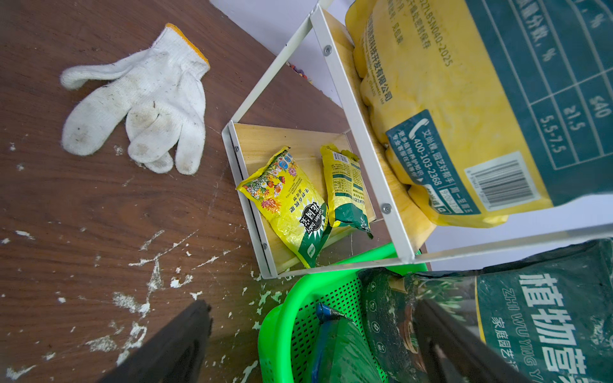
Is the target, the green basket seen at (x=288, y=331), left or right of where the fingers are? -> left
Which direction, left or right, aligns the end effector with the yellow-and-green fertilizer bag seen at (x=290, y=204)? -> left
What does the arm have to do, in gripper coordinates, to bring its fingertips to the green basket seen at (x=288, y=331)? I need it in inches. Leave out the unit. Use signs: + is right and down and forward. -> [-0.7, 3.8, 1.9]
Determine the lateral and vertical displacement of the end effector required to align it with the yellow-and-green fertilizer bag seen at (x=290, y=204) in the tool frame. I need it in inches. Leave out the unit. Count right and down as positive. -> [-1.0, 2.3]
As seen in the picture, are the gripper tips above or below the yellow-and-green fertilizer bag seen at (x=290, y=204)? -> below
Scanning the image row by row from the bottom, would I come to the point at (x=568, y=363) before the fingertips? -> yes
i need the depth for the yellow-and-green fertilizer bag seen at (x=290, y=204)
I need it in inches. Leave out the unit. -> 11.3
